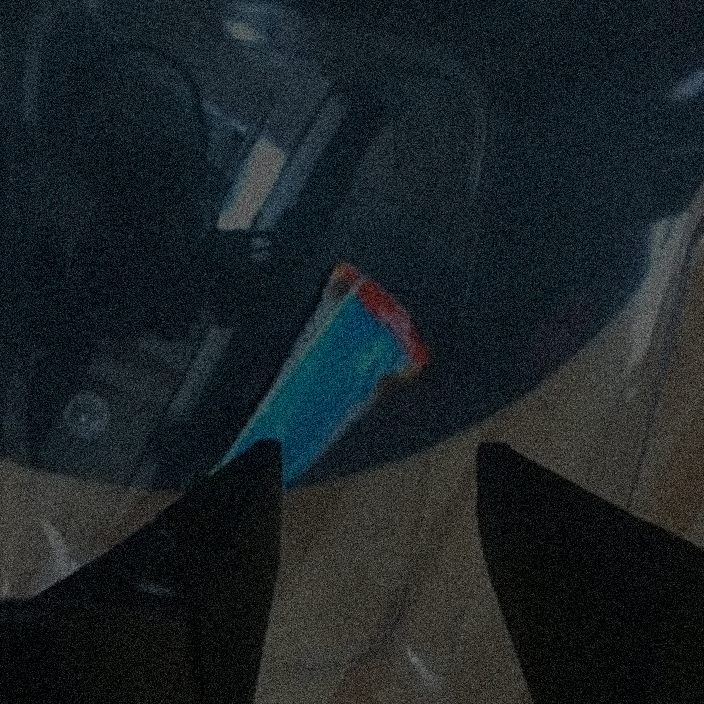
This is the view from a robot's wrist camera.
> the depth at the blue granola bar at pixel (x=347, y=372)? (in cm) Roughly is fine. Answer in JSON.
{"answer_cm": 19}
